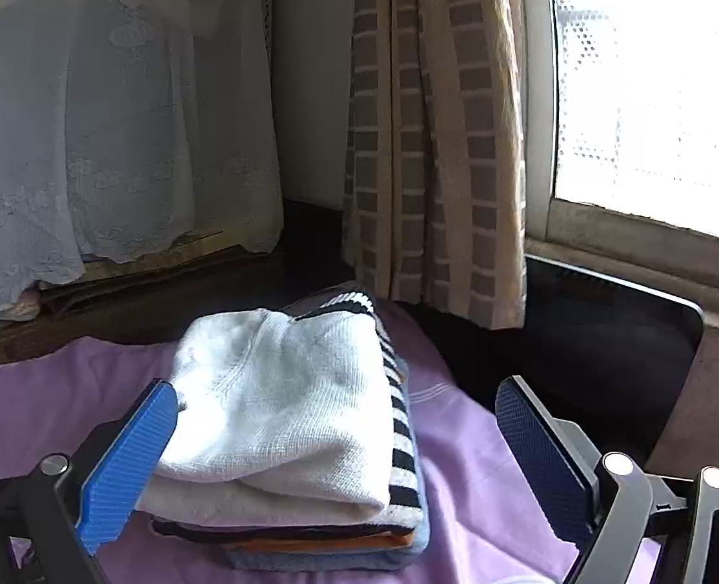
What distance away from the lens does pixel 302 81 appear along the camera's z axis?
0.802 metres

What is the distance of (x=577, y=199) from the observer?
0.625 m

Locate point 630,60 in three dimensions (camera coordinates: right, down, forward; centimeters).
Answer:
(48.6, -39.2, 48.6)

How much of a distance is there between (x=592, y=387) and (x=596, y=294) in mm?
175

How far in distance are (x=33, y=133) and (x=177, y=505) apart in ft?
2.147

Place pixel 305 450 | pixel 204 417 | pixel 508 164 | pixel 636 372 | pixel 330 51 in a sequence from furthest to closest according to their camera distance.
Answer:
pixel 330 51, pixel 636 372, pixel 508 164, pixel 204 417, pixel 305 450

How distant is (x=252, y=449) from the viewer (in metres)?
0.210

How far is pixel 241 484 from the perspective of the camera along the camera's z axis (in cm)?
22.3

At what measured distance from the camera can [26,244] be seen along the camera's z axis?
514mm

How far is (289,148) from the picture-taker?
89.0cm

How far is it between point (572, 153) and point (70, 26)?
95.6cm

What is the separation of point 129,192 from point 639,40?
0.974 metres

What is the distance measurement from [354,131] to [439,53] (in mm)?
175

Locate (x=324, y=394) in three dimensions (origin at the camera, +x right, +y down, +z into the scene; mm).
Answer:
(-22, 67, 254)

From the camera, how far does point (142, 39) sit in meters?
0.558

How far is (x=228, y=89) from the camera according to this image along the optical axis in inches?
29.02

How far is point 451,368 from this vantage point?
2.153 feet

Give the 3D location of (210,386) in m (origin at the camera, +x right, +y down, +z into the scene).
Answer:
(-0.111, 0.072, 0.280)

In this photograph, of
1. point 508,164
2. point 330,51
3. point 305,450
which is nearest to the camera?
point 305,450

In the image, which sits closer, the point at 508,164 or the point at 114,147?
the point at 508,164

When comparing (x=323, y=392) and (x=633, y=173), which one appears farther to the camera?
(x=633, y=173)

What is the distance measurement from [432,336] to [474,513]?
1.167 feet

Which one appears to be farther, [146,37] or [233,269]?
[233,269]
